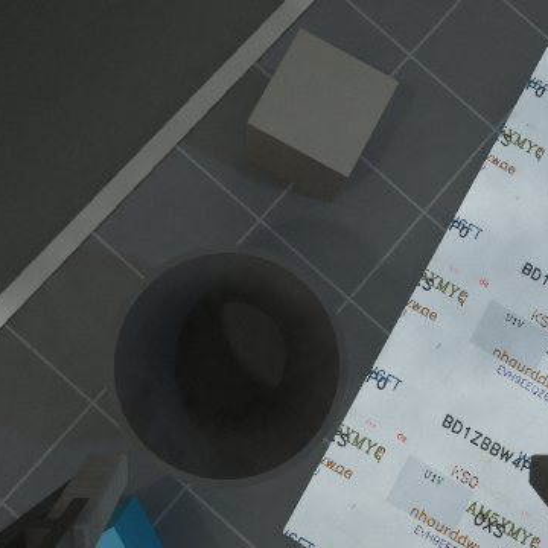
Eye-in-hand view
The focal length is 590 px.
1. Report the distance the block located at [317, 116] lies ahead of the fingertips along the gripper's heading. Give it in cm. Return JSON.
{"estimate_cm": 14.5}
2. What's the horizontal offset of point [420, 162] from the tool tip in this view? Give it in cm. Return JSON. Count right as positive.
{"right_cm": 6.2}
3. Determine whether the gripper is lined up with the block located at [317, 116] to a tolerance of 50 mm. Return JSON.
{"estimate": false}
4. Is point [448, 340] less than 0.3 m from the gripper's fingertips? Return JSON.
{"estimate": true}
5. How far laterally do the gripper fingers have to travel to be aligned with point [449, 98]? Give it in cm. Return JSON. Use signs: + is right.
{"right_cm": 7.8}
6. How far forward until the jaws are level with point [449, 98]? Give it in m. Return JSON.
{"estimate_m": 0.206}
